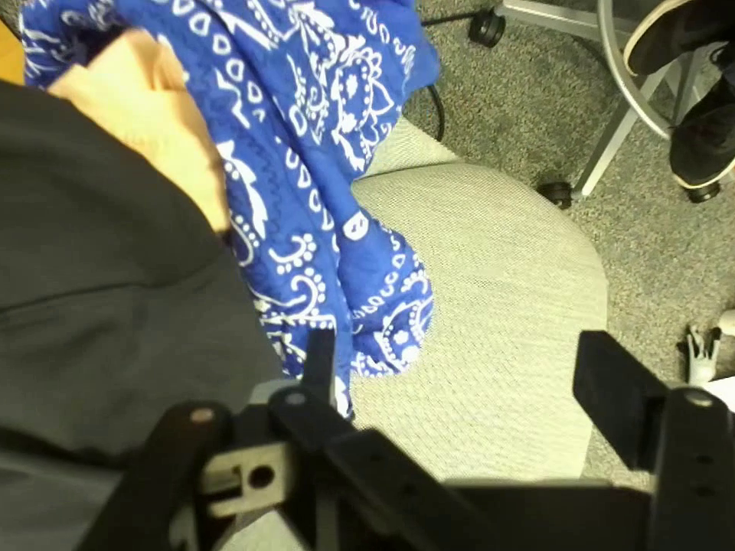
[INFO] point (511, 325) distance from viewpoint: 0.65 m
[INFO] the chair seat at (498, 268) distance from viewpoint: 0.65 m
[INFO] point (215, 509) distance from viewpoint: 0.11 m
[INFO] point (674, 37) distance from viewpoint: 0.92 m
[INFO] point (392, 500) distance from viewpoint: 0.08 m
